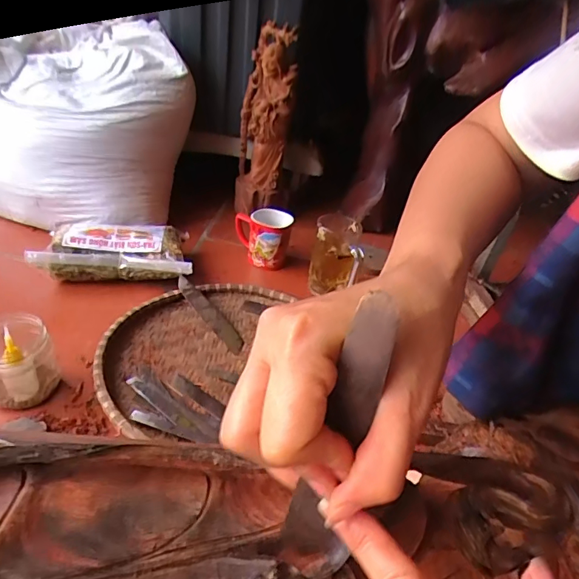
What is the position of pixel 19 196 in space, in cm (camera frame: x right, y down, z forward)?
(-48.7, -16.7, 83.4)

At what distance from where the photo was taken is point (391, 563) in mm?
176

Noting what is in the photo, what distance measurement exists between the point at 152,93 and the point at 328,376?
0.852 metres

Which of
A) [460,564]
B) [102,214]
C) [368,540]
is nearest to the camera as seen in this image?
[368,540]

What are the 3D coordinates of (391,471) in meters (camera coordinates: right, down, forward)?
(0.038, 0.068, 0.172)

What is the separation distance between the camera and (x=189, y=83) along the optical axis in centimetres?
92.3

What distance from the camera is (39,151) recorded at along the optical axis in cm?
79.5

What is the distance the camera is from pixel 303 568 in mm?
215

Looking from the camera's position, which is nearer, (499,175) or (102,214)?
(499,175)

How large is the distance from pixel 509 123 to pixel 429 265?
0.492 feet

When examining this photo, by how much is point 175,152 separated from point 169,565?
0.906m

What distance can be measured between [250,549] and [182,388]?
380 millimetres

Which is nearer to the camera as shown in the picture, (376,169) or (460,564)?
(460,564)

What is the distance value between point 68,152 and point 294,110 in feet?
1.418

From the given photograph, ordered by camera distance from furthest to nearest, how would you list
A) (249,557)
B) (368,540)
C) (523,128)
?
(523,128)
(249,557)
(368,540)

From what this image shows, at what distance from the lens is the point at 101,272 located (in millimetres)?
732

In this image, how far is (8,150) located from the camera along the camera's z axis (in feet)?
2.680

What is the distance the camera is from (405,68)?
87.4cm

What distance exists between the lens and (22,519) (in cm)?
19.1

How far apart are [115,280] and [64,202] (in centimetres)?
20.4

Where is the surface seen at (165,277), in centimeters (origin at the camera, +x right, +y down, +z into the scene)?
(-19.9, -2.0, 74.7)

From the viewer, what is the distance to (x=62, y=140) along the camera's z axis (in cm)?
80.8

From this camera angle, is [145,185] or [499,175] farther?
[145,185]
